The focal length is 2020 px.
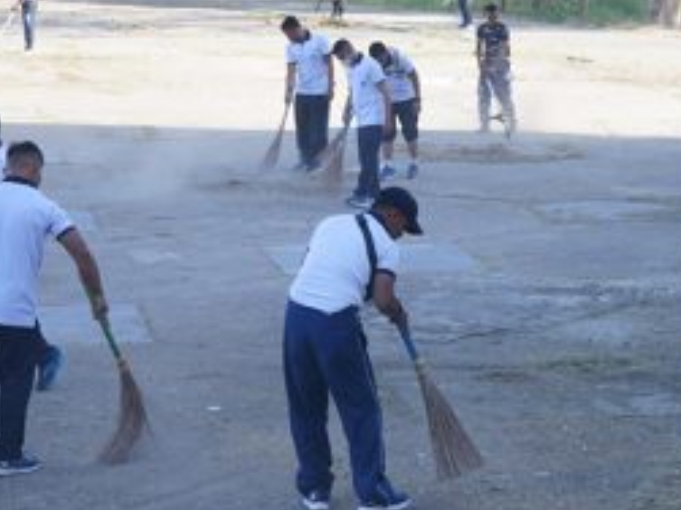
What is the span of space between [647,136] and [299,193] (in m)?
7.04

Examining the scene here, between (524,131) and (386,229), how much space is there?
17.1 meters

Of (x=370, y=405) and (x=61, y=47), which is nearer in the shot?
(x=370, y=405)

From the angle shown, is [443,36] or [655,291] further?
[443,36]

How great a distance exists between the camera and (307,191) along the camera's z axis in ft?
66.5

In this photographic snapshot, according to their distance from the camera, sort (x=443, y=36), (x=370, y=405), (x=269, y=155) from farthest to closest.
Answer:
(x=443, y=36)
(x=269, y=155)
(x=370, y=405)

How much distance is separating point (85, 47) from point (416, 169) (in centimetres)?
1745

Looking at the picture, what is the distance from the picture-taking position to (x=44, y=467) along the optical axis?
10174 millimetres

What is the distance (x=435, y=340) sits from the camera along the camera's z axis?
13219 mm

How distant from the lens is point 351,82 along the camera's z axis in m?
19.0

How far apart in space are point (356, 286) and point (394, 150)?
1452 cm

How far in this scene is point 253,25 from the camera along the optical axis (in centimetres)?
4502

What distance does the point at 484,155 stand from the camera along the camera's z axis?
23478 mm

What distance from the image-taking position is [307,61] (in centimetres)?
2067

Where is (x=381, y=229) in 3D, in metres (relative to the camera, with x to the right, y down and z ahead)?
(0.19, -0.12, 9.17)

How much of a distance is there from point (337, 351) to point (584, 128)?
58.4 ft

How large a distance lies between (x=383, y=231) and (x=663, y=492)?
1876mm

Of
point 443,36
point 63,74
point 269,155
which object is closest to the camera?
point 269,155

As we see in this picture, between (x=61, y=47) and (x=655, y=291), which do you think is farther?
(x=61, y=47)

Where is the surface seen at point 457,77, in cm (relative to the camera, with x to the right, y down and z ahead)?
(193, -295, 3334)

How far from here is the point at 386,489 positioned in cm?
922

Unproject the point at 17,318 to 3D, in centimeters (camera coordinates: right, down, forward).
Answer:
(-155, 31, 991)

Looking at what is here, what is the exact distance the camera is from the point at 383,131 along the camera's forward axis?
1928 cm
